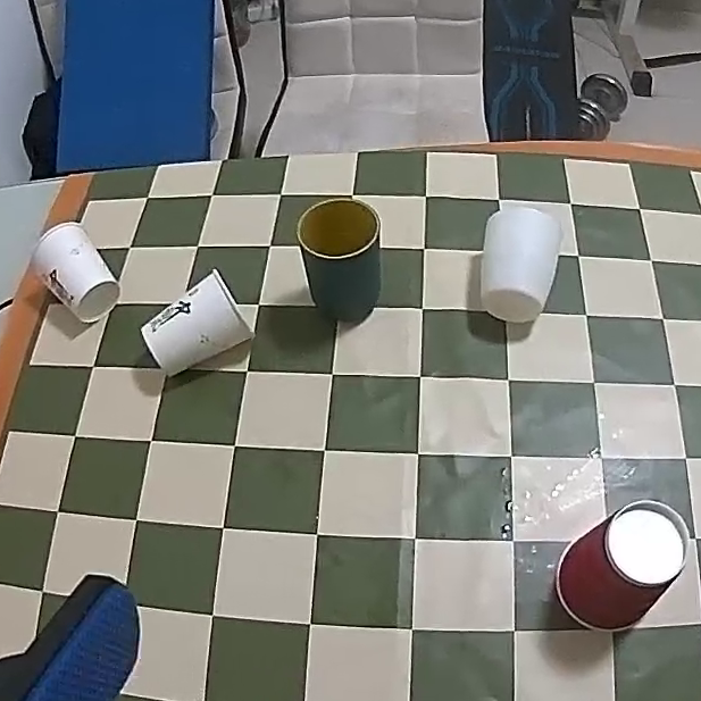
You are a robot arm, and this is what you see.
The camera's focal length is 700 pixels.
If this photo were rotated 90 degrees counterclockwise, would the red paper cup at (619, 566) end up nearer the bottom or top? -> top
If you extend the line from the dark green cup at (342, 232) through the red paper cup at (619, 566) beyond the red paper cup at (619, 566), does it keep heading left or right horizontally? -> right
